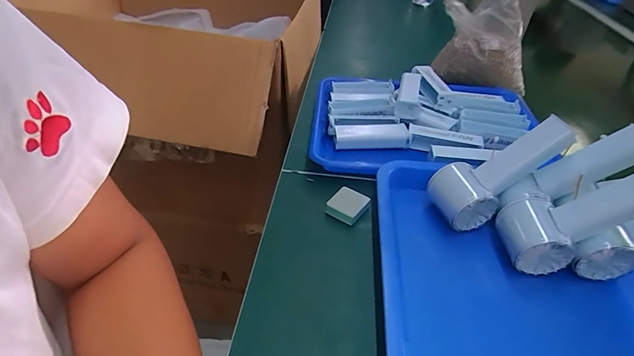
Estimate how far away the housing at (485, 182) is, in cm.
41.0
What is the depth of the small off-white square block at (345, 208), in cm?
44.1
